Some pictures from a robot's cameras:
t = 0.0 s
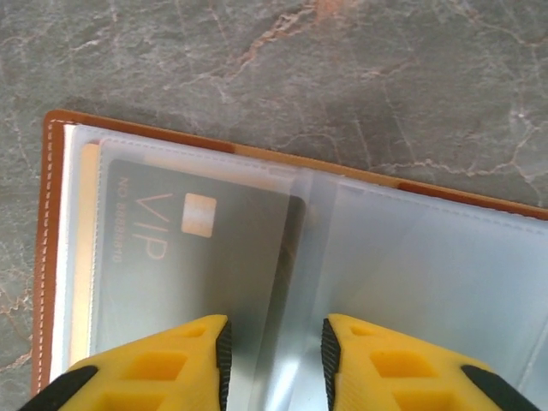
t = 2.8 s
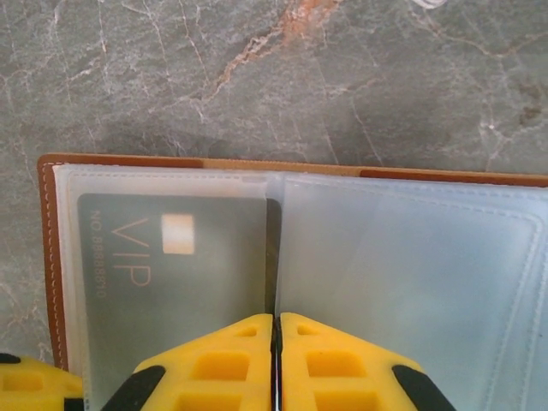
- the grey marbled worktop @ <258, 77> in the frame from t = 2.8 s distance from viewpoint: 9.0 centimeters
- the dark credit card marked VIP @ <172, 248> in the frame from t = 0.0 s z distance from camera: 9.7 centimeters
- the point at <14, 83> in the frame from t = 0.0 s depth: 10.4 centimeters
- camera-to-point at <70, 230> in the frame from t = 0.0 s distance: 10.7 centimeters
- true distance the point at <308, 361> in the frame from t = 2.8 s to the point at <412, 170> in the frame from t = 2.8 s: 5.1 centimeters
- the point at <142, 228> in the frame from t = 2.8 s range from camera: 9.6 centimeters
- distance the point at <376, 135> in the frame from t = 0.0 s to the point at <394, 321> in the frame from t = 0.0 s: 5.0 centimeters
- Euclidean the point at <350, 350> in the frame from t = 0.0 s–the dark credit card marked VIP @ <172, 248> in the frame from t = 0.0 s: 5.6 centimeters
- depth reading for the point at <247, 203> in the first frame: 9.1 centimeters
